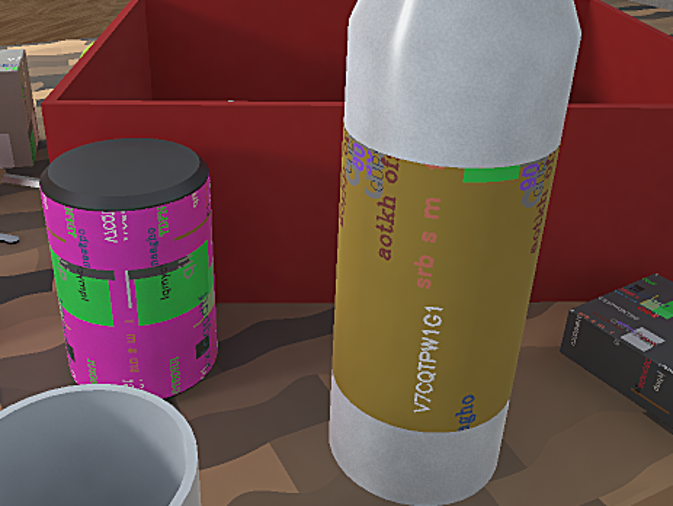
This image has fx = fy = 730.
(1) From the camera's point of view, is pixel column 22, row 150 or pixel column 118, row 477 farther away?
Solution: pixel column 22, row 150
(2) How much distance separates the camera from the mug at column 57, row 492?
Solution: about 0.249 m
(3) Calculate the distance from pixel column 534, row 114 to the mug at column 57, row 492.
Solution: about 0.201 m
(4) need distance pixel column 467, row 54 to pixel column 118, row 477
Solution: about 0.182 m
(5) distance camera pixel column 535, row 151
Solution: about 0.236 m
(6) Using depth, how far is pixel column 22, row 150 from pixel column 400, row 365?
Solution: about 0.426 m
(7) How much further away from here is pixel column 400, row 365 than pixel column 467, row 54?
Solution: about 0.059 m
